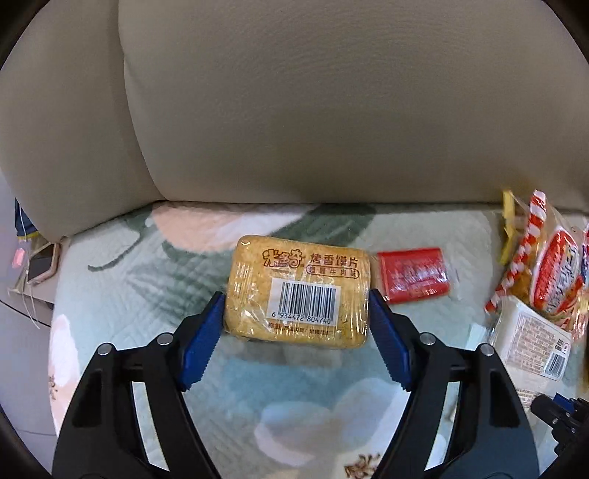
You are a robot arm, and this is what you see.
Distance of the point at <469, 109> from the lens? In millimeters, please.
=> Its depth is about 80 mm.
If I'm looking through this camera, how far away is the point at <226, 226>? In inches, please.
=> It's 6.1 in away.
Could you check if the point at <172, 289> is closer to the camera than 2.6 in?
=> no
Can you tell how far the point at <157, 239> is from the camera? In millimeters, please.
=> About 154 mm from the camera.
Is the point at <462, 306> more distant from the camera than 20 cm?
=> no
